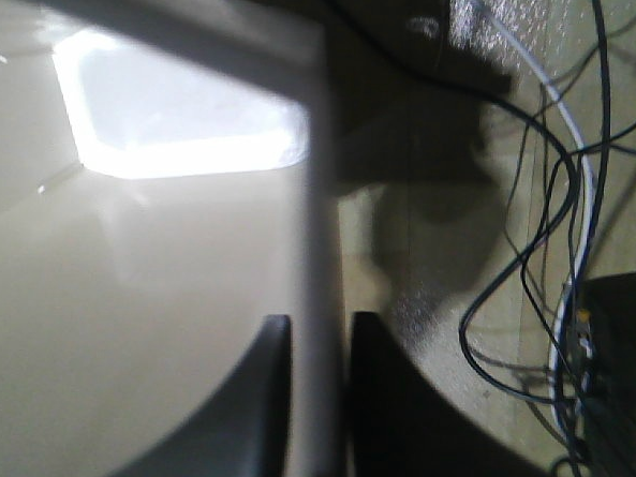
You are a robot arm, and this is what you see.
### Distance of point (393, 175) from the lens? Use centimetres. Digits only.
59.4

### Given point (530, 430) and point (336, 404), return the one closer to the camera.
point (336, 404)

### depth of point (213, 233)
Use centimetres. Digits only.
44.1

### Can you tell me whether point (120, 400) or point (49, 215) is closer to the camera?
point (120, 400)

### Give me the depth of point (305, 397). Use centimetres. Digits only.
11.8

